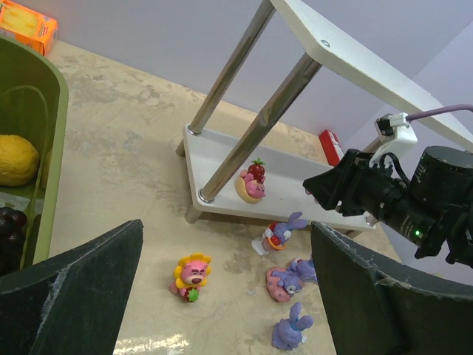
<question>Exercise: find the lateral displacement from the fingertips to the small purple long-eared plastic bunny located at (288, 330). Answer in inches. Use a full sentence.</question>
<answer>Centering the tool tip on the small purple long-eared plastic bunny located at (288, 330) calls for a sideways translation of 3.1 inches right.</answer>
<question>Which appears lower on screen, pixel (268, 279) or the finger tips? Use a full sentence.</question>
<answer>Pixel (268, 279) is lower in the image.</answer>
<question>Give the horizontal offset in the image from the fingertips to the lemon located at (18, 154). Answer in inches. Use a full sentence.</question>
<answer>Seen from the wrist camera, the lemon located at (18, 154) is offset from the fingertips by 9.9 inches left.</answer>
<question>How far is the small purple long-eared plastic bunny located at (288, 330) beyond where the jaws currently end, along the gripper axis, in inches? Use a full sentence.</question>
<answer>Measured along the approach axis, the fingertips are short of the small purple long-eared plastic bunny located at (288, 330) by 1.3 inches.</answer>
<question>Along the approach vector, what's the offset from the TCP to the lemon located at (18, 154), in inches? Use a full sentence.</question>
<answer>Along the gripper's pointing direction, the lemon located at (18, 154) lies ahead of the fingertips by 6.5 inches.</answer>
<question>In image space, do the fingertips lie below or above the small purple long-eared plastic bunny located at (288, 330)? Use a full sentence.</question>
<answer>In the shot, the fingertips are above the small purple long-eared plastic bunny located at (288, 330).</answer>
